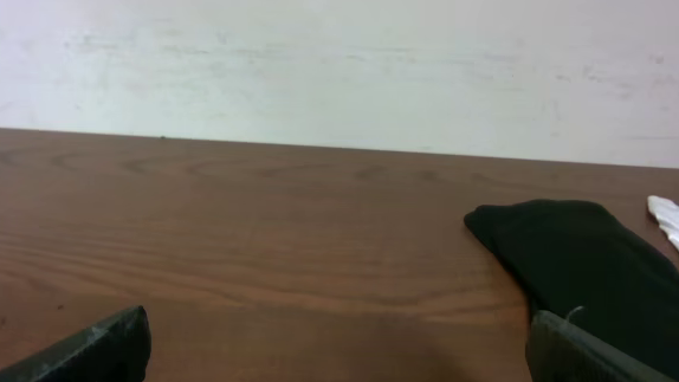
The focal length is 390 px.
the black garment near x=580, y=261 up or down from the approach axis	down
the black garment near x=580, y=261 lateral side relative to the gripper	right
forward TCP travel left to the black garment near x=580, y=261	23.0 cm
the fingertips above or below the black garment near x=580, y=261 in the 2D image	below
